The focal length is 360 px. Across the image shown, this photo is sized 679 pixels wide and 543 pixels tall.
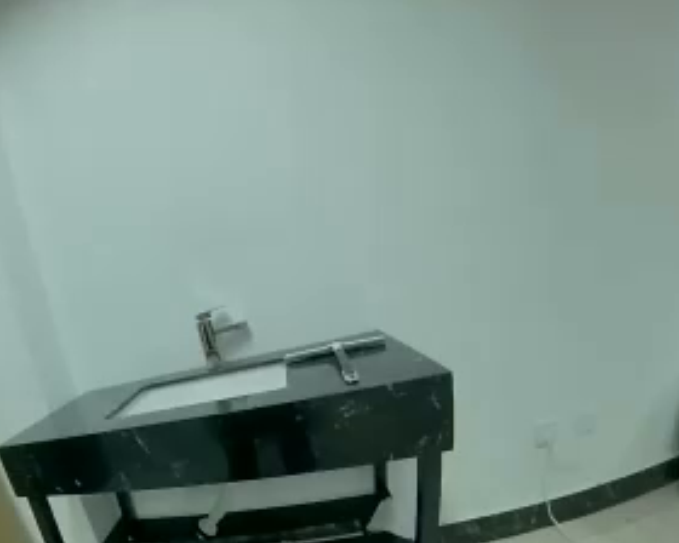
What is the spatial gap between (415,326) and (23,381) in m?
1.200

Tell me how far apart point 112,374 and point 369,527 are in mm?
919

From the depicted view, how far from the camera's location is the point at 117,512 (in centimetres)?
91.3

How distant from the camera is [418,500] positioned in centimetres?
67.3

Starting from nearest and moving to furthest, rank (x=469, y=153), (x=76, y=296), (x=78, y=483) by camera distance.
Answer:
(x=78, y=483) < (x=76, y=296) < (x=469, y=153)

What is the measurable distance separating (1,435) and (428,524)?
4.087ft

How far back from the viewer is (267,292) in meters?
1.089

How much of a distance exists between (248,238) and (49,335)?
0.718 m

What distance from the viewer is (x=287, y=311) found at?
1.096m

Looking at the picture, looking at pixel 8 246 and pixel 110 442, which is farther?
pixel 8 246

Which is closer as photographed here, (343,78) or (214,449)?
(214,449)

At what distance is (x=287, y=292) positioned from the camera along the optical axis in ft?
3.598

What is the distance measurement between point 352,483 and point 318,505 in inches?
5.60

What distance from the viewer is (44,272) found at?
969 millimetres

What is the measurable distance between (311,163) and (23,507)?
1477 mm

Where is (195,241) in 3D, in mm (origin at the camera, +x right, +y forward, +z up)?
(-411, 1062, 106)

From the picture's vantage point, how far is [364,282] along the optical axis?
1133 millimetres

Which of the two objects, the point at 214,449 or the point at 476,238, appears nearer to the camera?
the point at 214,449

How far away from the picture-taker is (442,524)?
1.139 metres

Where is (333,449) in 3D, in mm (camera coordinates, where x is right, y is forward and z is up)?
(7, 607, -300)

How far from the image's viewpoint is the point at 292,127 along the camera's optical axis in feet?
3.677

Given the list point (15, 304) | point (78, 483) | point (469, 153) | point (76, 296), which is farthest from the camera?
point (469, 153)

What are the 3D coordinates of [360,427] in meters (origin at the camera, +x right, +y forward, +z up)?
(0.048, 0.615, -0.257)
